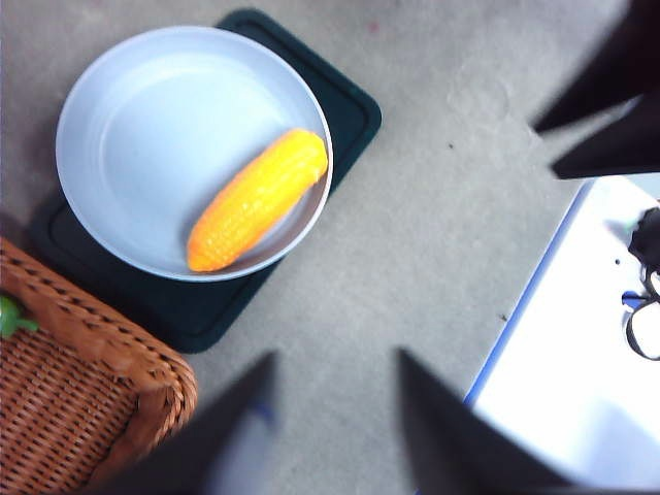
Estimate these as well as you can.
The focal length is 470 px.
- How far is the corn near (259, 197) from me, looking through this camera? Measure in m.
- 0.345 m
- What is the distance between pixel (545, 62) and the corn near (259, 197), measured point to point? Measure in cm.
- 33.6 cm
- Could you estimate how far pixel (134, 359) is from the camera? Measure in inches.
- 11.9 in
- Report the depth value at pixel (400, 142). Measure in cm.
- 42.9 cm
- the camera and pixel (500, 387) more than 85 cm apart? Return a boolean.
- False
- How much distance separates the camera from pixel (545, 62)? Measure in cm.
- 47.9 cm
